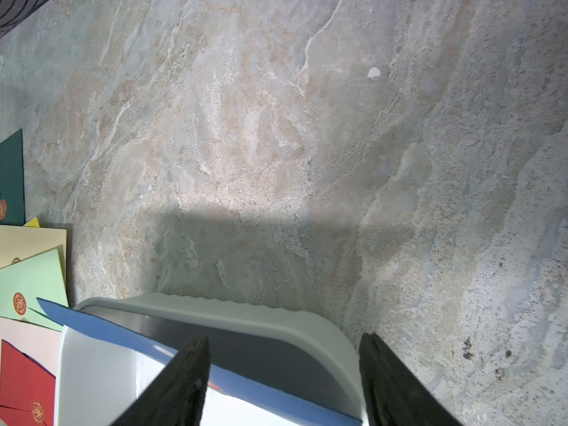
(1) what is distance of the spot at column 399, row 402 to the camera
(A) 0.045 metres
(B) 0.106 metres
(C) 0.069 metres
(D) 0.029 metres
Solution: (C) 0.069 metres
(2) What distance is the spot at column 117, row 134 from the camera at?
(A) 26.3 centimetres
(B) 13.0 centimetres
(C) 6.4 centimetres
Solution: (A) 26.3 centimetres
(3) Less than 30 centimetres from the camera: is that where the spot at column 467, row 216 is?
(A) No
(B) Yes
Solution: (B) Yes
